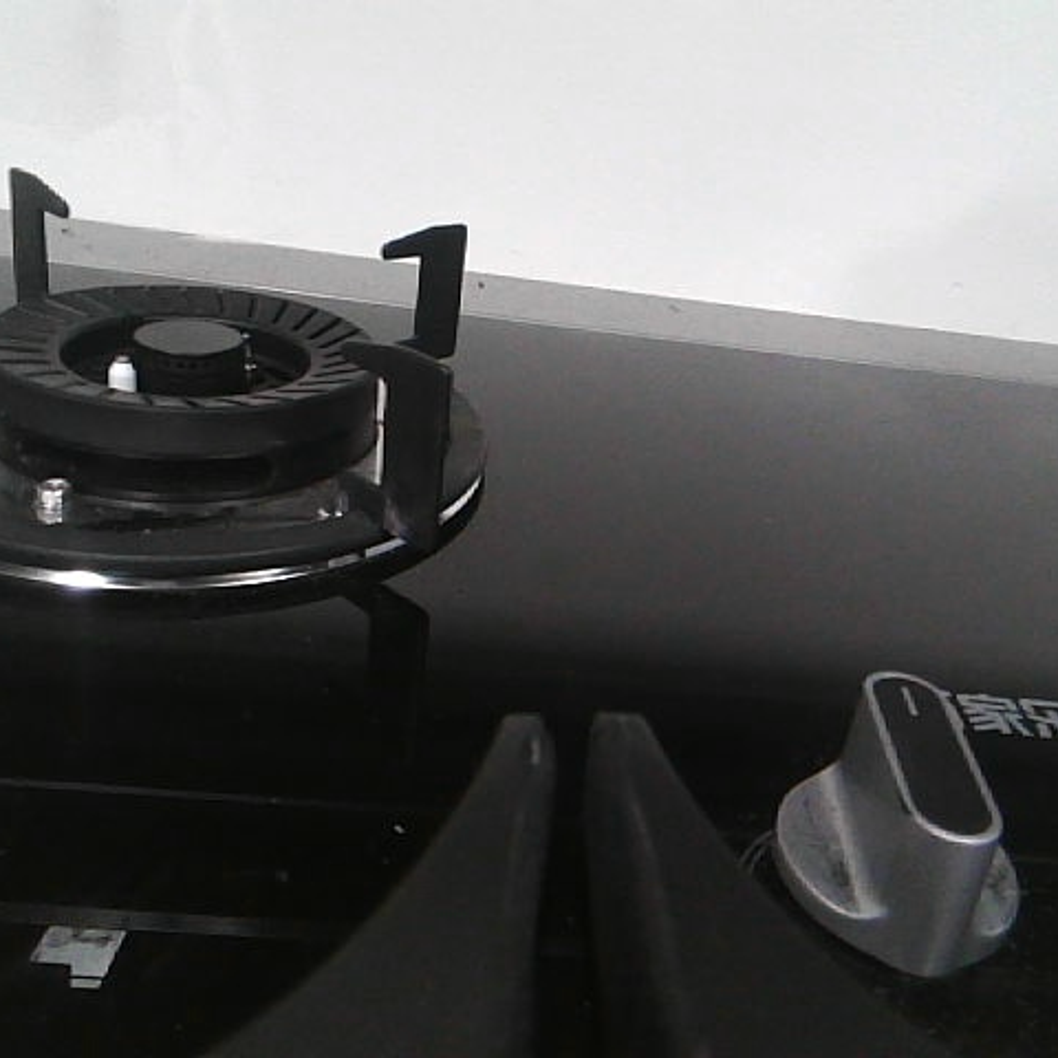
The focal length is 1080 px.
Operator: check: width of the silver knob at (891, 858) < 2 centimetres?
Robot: nope
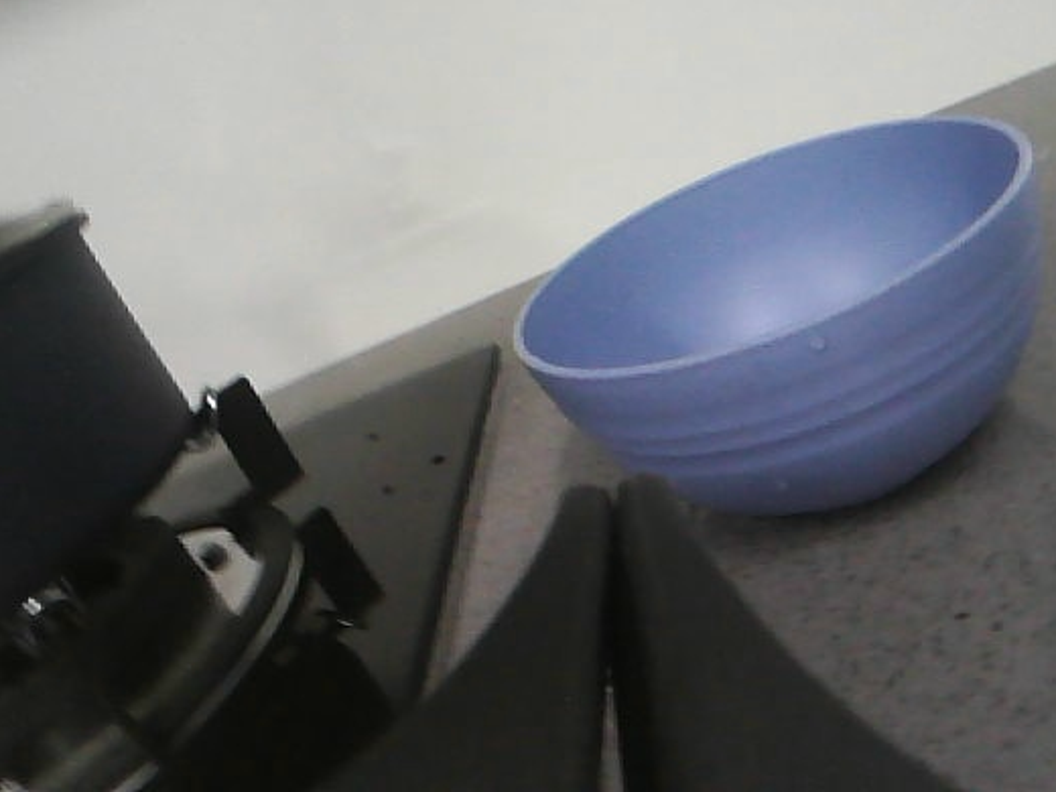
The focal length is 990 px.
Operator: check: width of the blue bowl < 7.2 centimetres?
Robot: nope
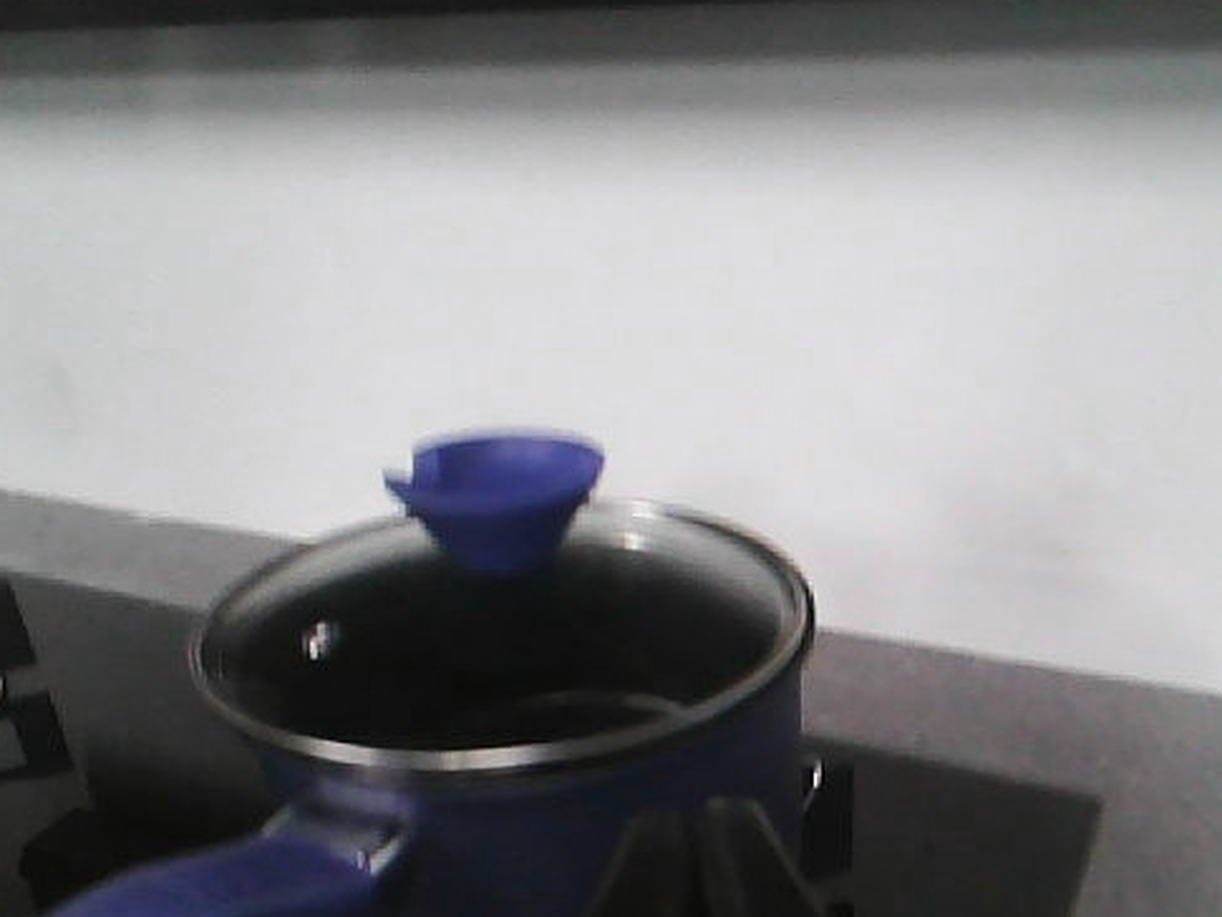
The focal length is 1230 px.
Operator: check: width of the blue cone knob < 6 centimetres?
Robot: yep
